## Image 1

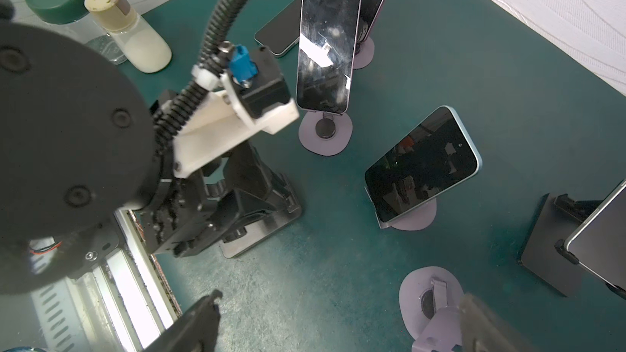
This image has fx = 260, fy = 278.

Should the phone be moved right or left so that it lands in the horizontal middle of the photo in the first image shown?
left
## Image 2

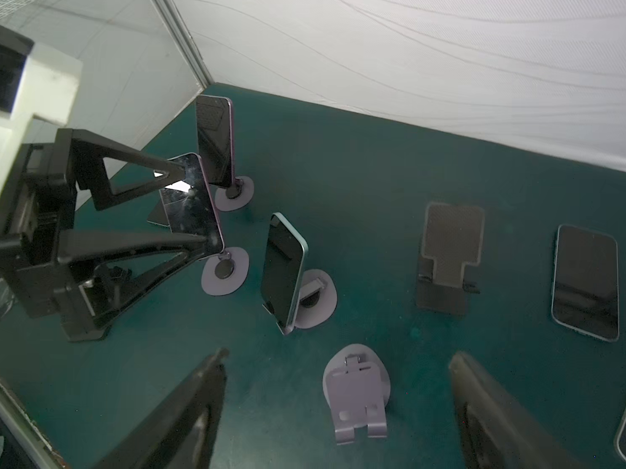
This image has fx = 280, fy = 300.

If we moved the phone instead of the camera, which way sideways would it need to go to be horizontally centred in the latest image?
left
